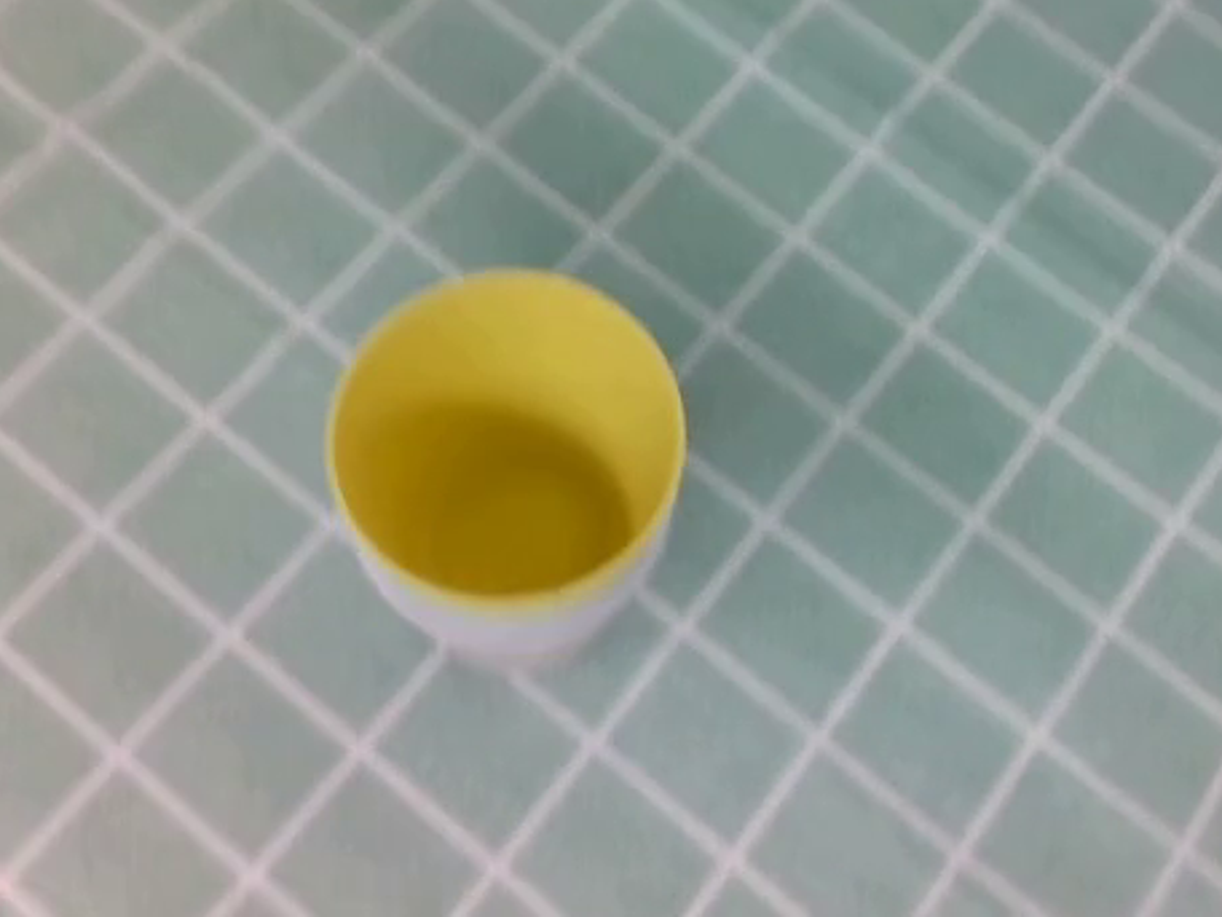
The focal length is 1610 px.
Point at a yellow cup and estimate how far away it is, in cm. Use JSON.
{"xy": [507, 414], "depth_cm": 44.5}
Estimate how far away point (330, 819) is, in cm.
42.9
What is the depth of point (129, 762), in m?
0.432
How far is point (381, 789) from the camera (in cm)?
43.3
